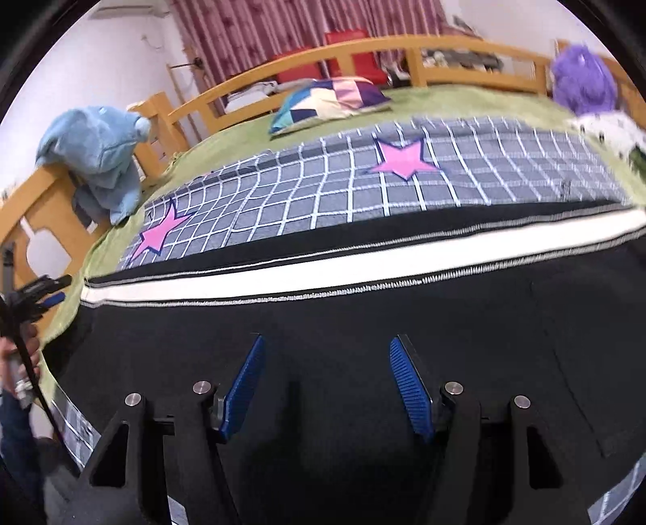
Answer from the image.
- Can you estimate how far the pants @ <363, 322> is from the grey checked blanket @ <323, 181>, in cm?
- about 24.8 cm
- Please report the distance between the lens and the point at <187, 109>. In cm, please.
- about 82.5 cm
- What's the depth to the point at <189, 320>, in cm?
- about 20.9 cm
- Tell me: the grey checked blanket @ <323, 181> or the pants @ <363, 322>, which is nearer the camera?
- the pants
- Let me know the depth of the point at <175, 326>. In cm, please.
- about 20.8 cm
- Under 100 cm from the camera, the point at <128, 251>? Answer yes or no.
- yes
